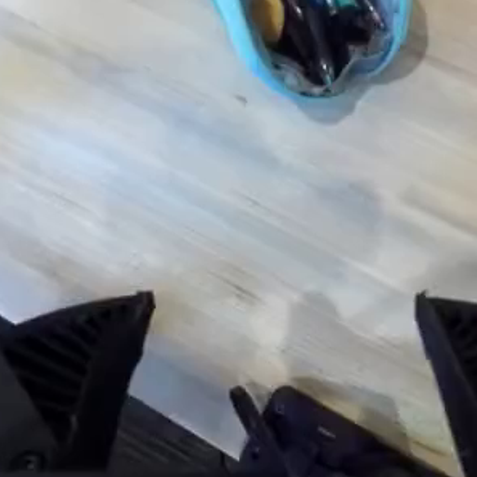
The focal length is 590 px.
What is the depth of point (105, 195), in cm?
45.2
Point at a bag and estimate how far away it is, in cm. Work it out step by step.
Location: (257, 47)
Edge pixels: (233, 45), (402, 45)
Span in pixels = 402 − 233 = 169 px
Real span ≈ 10.1 cm
Depth = focal length × real span / span in pixels = 590 × 10.1 / 169 = 35.3 cm
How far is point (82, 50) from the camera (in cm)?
45.1
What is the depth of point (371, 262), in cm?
41.1
